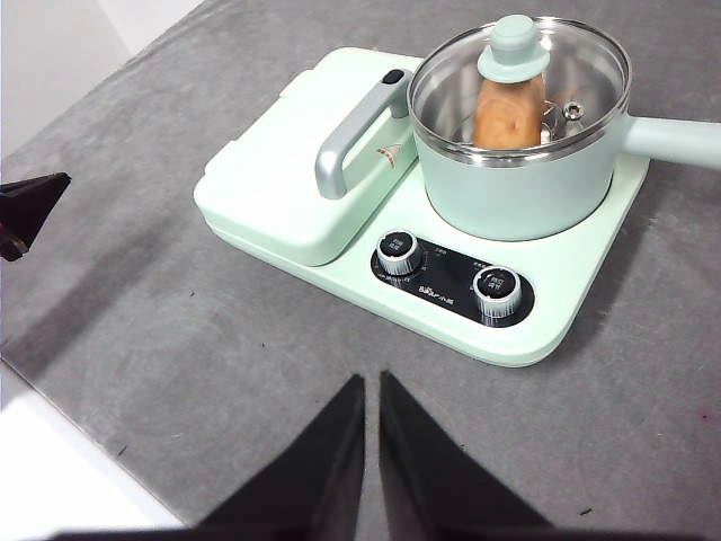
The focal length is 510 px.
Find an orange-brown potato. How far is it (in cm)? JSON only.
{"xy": [509, 109], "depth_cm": 37.0}
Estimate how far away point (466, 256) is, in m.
0.40
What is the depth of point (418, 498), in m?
0.07
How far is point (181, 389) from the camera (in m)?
0.46
